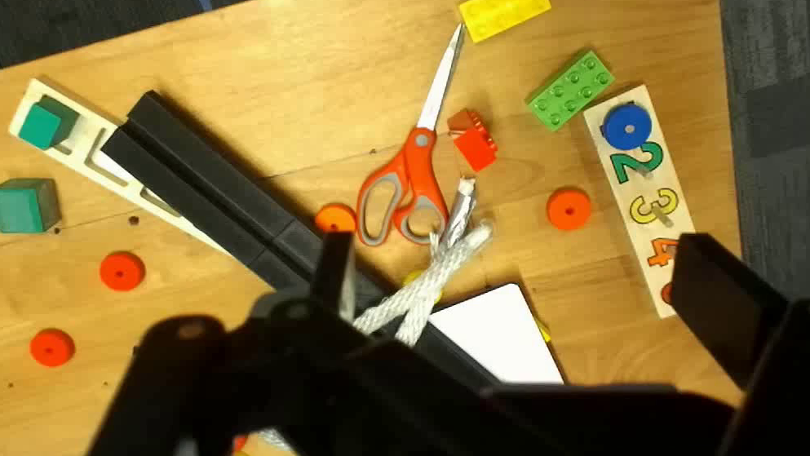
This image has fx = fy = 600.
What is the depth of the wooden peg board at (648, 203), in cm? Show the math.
True size ≈ 5.5 cm
Endpoints: (621, 214), (682, 190)
Size in pixels = √((682 - 621)² + (214 - 190)²) = 66 px
Depth = focal length · true size / size in pixels = 600 · 5.5 / 66 = 50.0 cm
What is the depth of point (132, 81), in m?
0.492
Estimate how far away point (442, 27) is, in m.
0.480
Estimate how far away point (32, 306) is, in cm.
55.7
